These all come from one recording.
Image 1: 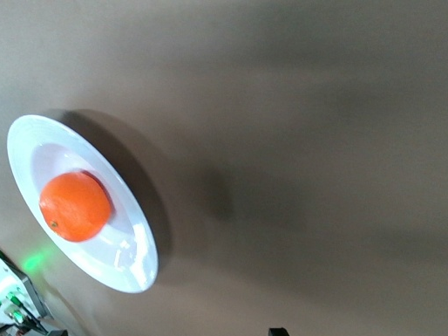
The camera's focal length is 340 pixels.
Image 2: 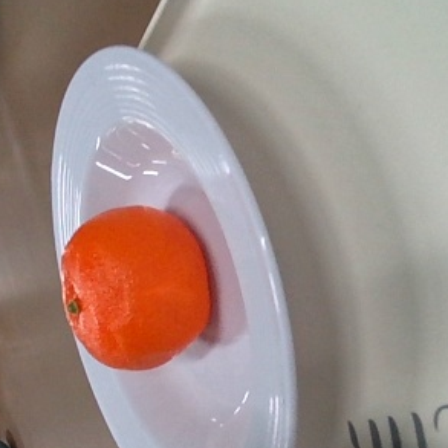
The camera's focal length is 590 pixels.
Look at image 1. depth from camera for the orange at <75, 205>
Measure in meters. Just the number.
0.332
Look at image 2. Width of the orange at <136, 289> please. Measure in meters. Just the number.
0.067
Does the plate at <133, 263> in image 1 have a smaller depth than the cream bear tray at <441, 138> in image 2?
no
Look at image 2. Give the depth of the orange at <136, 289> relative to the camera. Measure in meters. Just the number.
0.242
